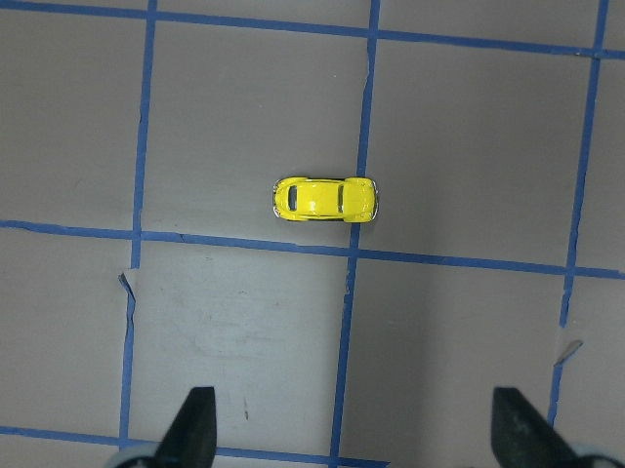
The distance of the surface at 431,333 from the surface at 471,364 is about six centimetres.
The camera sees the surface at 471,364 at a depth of fifty-one centimetres.
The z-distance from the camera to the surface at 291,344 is fifty-one centimetres.
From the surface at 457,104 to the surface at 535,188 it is thirteen centimetres.
